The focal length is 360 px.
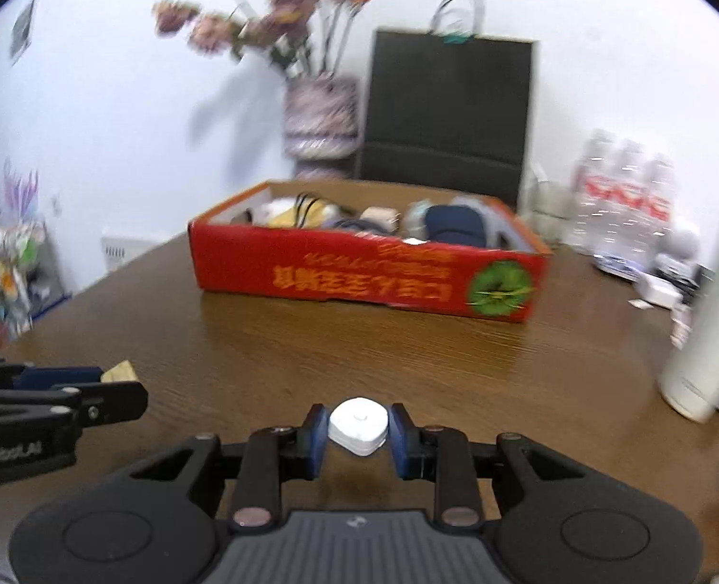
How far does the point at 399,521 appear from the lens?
2.02 inches

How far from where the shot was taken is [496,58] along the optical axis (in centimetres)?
40.3

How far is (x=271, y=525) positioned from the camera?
5.0cm

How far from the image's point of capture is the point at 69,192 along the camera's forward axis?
1002 mm

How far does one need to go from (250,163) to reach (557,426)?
2.464ft

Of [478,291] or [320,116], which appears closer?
[478,291]

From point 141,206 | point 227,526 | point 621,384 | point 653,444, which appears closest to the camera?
point 227,526

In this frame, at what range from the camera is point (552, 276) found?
1.383 ft

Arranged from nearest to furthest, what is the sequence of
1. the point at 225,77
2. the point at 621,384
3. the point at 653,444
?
the point at 653,444 < the point at 621,384 < the point at 225,77

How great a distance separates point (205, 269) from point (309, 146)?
314 mm

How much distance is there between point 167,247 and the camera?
17.76 inches

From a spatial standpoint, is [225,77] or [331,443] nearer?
[331,443]

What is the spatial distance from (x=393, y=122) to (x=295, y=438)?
0.511 meters

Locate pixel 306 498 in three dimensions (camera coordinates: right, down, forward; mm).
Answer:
(-27, 101, 153)

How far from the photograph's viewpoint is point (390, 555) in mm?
43

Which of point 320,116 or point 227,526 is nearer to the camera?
point 227,526

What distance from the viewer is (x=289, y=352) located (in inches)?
10.12

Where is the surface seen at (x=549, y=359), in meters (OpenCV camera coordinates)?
(0.159, 0.053, 0.262)

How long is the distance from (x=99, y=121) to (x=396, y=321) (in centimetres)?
116.5

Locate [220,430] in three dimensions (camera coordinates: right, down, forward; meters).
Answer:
(-0.083, 0.081, 0.187)

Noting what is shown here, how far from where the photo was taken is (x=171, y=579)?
0.033 metres

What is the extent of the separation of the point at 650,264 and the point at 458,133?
428 millimetres
